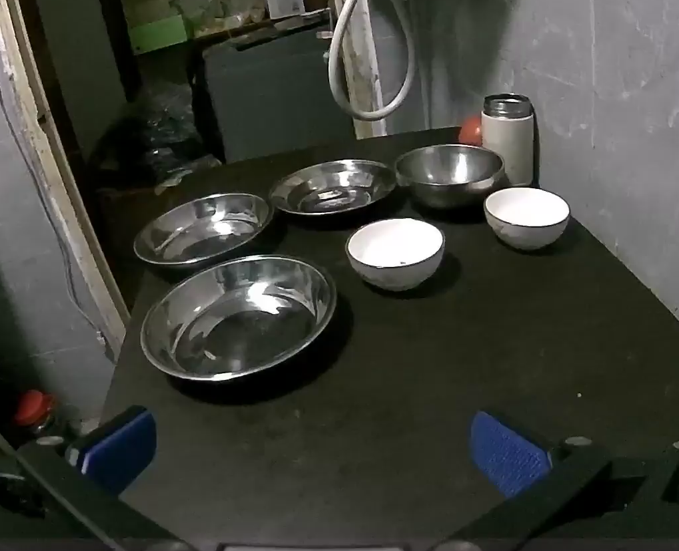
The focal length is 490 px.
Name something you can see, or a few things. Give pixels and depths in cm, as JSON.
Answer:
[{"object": "black table", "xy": [541, 363], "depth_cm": 33.8}]

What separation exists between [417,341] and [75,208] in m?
0.982

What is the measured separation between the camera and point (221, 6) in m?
1.914

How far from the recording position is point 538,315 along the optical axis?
1.254 feet

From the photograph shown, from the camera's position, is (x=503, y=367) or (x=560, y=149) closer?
(x=503, y=367)

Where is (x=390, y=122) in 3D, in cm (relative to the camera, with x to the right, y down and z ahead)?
(11.5, -33.8, 105.4)

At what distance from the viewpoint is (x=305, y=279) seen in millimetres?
431

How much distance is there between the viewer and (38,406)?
1.125 metres

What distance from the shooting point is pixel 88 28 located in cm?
172.6

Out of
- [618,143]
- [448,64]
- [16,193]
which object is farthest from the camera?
[16,193]

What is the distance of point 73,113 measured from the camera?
170.1 centimetres

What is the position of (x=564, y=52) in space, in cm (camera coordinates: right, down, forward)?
(24.5, -24.1, 45.5)

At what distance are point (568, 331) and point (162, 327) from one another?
334mm

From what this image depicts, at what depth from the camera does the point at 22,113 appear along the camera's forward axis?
2.896ft

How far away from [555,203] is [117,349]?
3.840ft

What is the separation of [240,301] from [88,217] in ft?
2.840

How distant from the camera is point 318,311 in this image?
391 mm

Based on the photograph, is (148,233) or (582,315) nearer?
(582,315)
